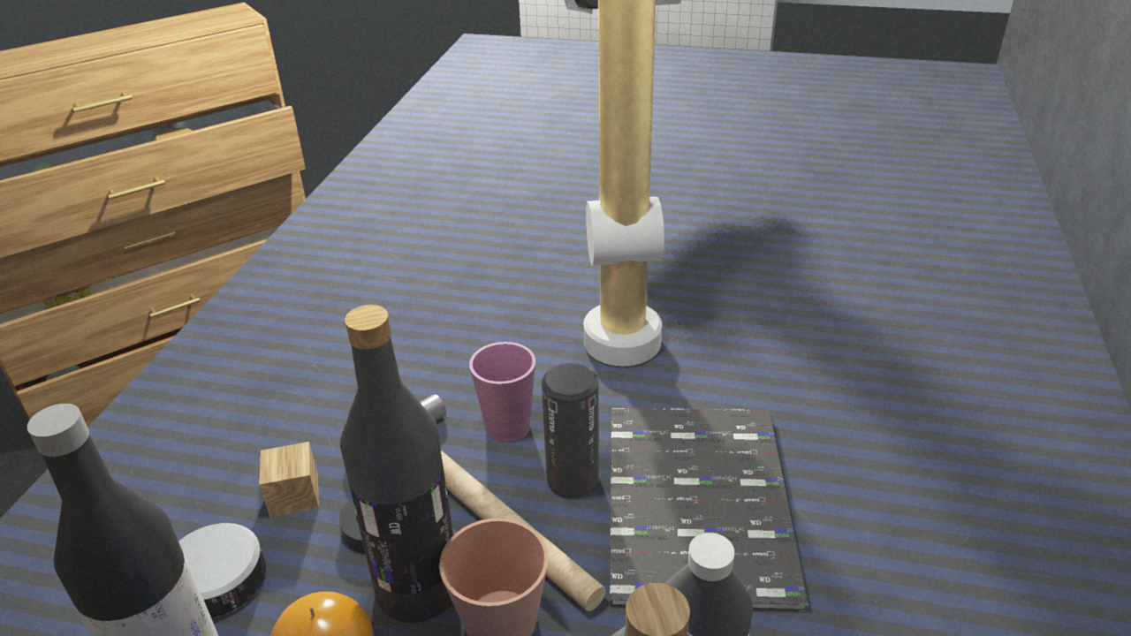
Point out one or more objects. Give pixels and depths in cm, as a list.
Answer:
- cup (504,397): 91.8 cm
- can (224,565): 80.0 cm

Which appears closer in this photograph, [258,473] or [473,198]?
[258,473]

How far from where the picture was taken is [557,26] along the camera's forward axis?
6.627ft

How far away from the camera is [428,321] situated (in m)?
1.145

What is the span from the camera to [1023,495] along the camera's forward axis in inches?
34.97

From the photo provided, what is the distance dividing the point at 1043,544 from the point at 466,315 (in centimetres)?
68.3

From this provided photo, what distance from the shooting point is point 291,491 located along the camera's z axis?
87.7 centimetres

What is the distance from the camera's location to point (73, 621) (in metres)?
0.799

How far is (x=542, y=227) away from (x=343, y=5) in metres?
4.080

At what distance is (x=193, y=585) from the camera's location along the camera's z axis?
2.214 ft

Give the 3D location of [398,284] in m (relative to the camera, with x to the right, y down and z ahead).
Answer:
(-0.223, -0.044, 1.215)

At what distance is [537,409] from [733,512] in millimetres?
252

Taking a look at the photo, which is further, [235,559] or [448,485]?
[448,485]

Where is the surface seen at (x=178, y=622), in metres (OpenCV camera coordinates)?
(-0.279, 0.219, 0.654)

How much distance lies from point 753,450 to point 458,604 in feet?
1.183

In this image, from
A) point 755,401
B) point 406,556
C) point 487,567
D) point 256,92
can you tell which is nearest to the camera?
point 406,556

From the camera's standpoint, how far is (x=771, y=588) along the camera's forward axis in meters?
0.796

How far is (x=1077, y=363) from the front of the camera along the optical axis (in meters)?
1.048
